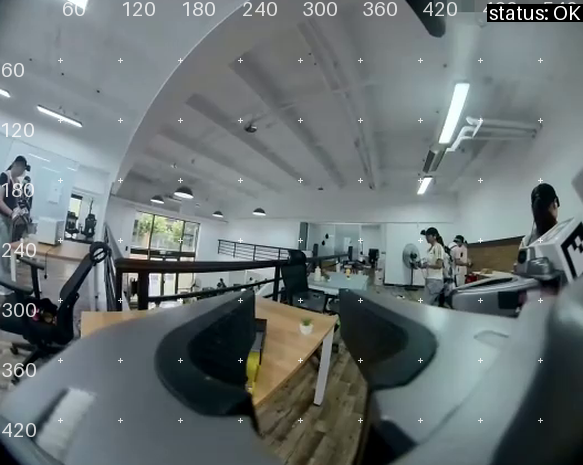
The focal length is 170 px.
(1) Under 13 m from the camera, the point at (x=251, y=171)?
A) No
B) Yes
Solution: B)
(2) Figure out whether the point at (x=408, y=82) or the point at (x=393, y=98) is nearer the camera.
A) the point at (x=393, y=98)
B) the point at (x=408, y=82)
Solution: B)
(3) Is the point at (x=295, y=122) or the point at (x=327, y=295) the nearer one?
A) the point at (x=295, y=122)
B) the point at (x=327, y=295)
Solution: B)
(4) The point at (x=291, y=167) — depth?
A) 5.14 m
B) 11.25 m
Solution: A)
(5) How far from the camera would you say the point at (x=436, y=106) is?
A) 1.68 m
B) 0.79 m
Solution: A)
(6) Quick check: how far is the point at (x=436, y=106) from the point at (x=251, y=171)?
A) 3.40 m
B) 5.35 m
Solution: B)
